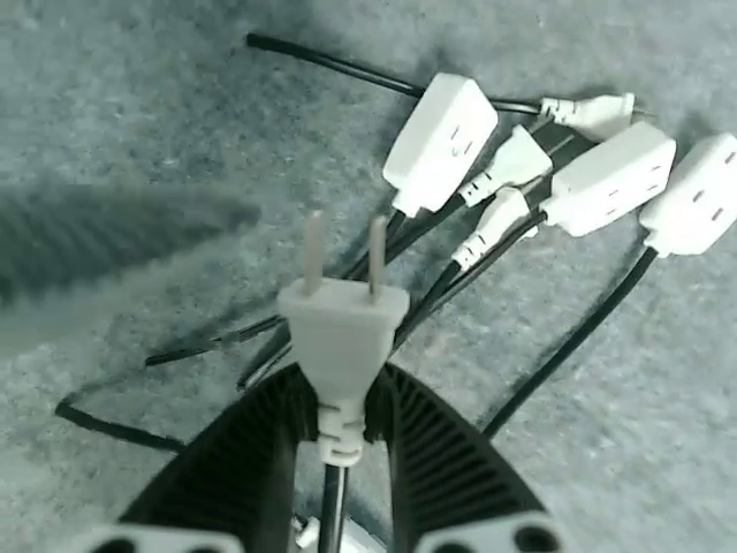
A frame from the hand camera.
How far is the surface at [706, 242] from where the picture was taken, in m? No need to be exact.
0.22
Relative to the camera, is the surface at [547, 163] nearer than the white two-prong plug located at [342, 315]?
no
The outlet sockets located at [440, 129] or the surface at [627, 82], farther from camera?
surface at [627, 82]
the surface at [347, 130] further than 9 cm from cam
yes
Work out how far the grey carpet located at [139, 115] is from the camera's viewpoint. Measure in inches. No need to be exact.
8
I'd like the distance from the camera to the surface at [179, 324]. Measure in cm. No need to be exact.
22
